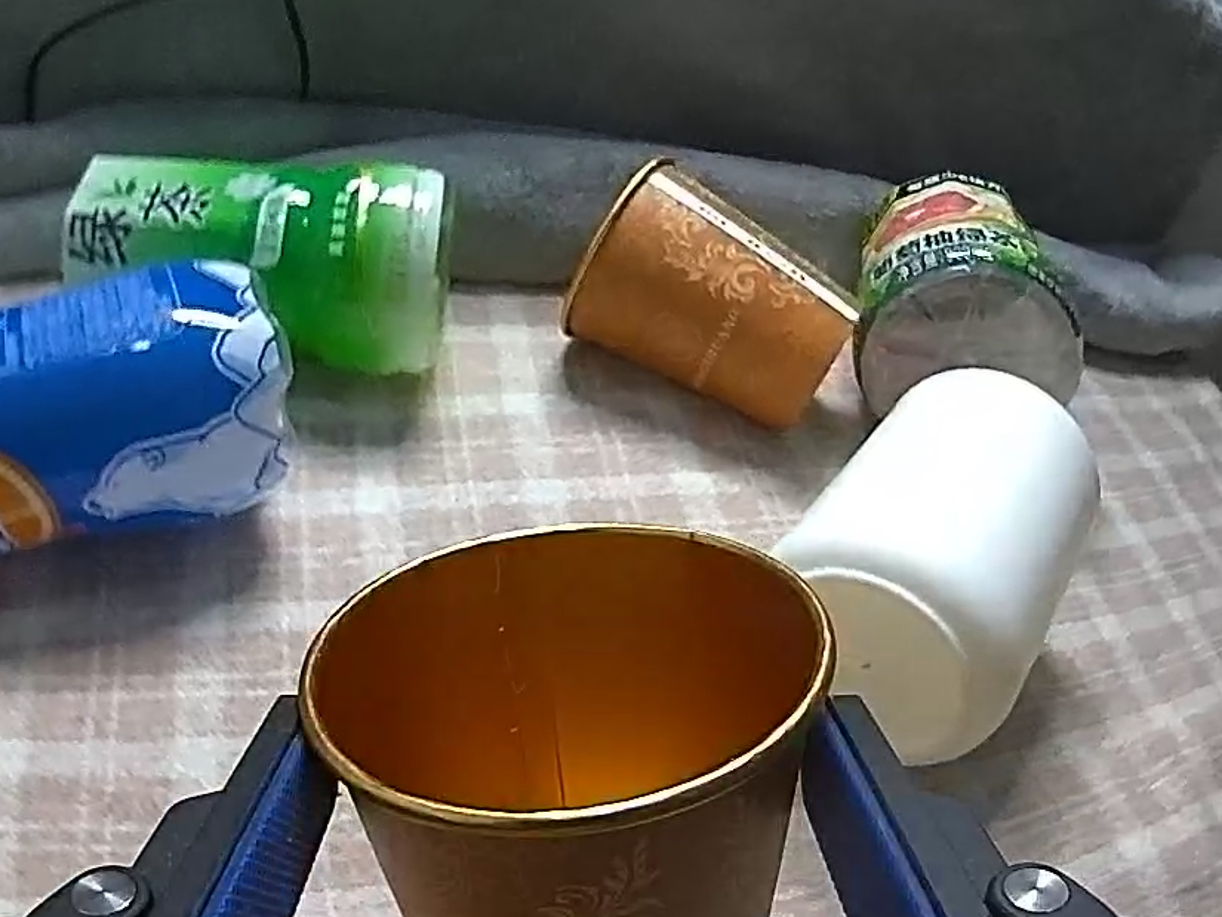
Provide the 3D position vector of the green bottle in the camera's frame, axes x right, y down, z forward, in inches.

(-2.5, -2.5, 9.6)

